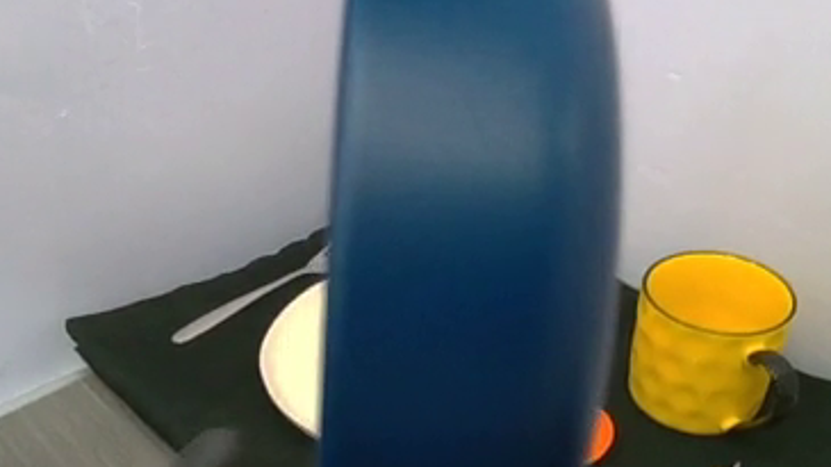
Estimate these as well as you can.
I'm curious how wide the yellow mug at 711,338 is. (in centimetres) 7.6
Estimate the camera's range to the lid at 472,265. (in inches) 2.2
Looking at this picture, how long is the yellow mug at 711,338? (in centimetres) 11.5
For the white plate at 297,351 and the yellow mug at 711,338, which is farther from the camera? white plate
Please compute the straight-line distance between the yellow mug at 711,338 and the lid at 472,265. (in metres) 0.491
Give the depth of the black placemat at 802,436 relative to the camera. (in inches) 21.3
